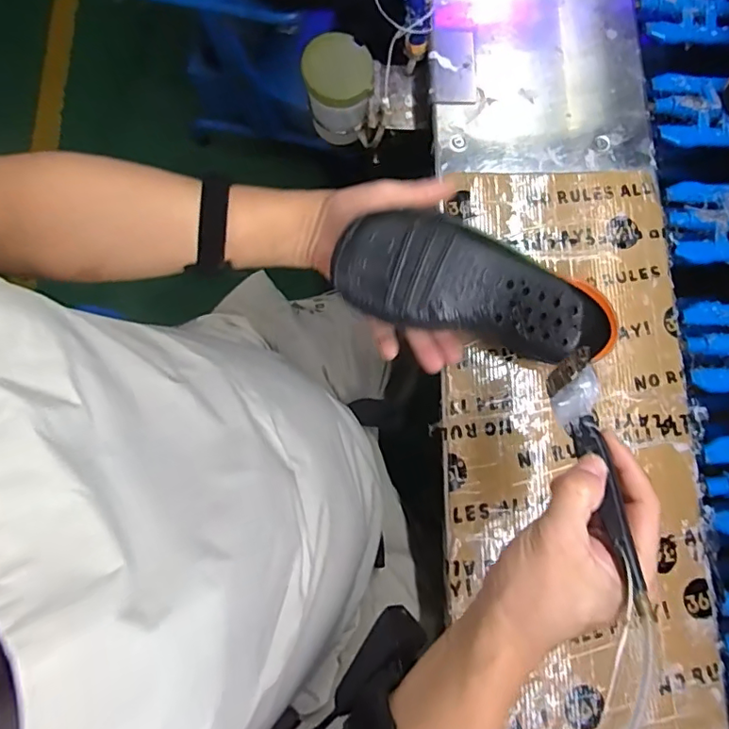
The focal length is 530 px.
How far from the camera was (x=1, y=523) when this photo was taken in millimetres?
215

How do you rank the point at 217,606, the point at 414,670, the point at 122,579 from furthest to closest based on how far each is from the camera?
the point at 414,670 > the point at 217,606 > the point at 122,579

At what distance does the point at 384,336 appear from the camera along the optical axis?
1.487 ft

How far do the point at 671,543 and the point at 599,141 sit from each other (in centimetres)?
40.8

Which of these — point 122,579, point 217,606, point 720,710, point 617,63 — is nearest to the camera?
point 122,579

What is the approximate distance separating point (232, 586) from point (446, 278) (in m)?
0.28

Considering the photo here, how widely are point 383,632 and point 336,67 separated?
0.52 meters

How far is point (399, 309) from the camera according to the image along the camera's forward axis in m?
0.44

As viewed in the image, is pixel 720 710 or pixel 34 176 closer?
pixel 34 176

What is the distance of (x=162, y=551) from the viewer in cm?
25.0

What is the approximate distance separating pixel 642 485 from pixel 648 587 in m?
0.05

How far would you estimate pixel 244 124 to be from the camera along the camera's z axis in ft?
4.21

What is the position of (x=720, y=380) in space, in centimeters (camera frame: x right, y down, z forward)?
(38.4, 1.5, 52.5)

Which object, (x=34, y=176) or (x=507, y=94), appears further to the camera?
(x=507, y=94)

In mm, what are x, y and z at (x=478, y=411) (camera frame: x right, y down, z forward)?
(113, 40, 501)

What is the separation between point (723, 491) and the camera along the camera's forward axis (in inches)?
20.23

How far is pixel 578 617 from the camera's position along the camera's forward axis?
0.30 meters

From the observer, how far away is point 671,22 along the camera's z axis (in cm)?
56.0

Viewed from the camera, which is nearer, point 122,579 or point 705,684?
point 122,579

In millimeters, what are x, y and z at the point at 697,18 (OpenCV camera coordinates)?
(419, -436, 558)

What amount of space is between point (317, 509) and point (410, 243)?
21.1cm

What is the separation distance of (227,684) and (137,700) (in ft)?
0.16

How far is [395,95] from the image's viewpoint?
604 millimetres
